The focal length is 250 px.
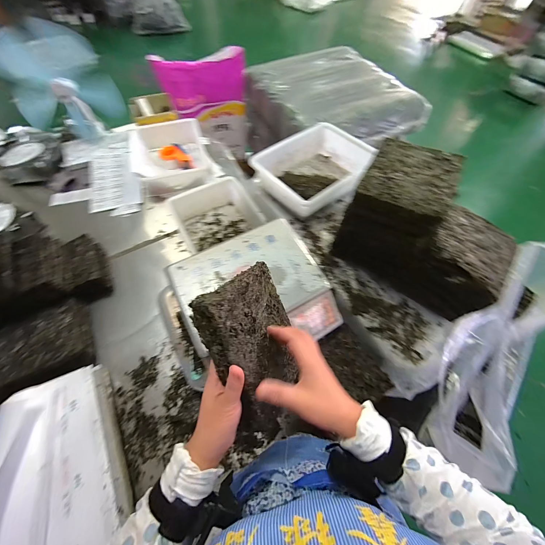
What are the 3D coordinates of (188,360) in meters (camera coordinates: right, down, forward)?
(-0.194, 0.200, 0.589)

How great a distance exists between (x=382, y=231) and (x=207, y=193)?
67.0 cm

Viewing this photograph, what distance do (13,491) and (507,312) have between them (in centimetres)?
128.4

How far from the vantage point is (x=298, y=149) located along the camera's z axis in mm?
884

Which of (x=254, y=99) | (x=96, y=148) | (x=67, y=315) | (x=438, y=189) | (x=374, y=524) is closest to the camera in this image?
(x=374, y=524)

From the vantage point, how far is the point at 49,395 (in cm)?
60.9

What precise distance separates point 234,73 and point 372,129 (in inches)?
32.23

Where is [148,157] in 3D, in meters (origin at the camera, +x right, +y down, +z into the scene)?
(-0.509, -0.475, 1.013)

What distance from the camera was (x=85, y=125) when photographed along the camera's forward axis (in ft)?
3.44

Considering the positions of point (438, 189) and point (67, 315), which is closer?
point (438, 189)

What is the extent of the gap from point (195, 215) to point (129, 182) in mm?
326

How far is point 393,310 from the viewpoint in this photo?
682 millimetres

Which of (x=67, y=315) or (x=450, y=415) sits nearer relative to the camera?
(x=450, y=415)

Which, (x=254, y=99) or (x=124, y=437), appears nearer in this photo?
(x=124, y=437)

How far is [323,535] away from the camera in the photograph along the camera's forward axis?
0.753ft

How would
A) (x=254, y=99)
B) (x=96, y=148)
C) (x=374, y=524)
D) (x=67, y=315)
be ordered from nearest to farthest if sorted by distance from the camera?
(x=374, y=524) → (x=67, y=315) → (x=96, y=148) → (x=254, y=99)

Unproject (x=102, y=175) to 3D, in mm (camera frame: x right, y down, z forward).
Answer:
(-720, -412, 1044)

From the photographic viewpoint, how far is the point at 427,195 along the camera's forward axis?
0.51 meters

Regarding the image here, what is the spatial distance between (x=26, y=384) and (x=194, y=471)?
63.8 centimetres

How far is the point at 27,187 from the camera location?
101.4 centimetres

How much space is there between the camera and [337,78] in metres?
1.38

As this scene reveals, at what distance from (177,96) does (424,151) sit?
4.359 ft

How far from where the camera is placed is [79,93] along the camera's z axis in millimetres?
978
